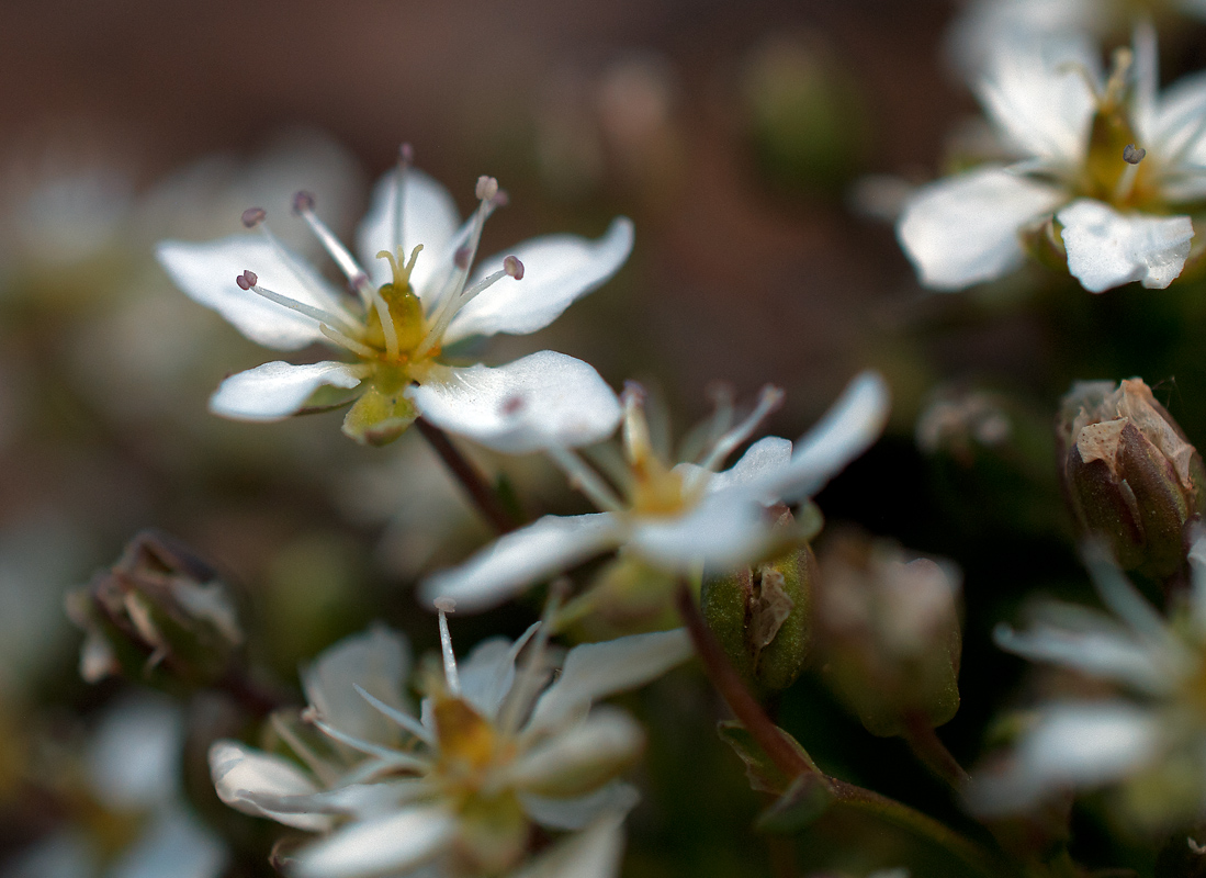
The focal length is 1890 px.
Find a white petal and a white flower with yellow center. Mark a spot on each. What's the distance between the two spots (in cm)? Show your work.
White petal: pixel (521, 404), depth ≈ 4.1 cm
White flower with yellow center: pixel (408, 321), depth ≈ 4.5 cm
Gap across the image ≈ 0.4 cm
Depth gap = 4.5 - 4.1 = 0.4 cm
Total distance = √(gap across the image² + depth gap²) = √(0.4² + 0.4²) = 0.6 cm
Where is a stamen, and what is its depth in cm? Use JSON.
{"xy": [533, 660], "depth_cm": 4.0}
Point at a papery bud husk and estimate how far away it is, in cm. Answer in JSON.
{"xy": [888, 634], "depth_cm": 3.7}
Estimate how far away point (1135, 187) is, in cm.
4.7
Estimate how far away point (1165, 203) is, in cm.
4.7
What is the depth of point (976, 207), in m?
0.047
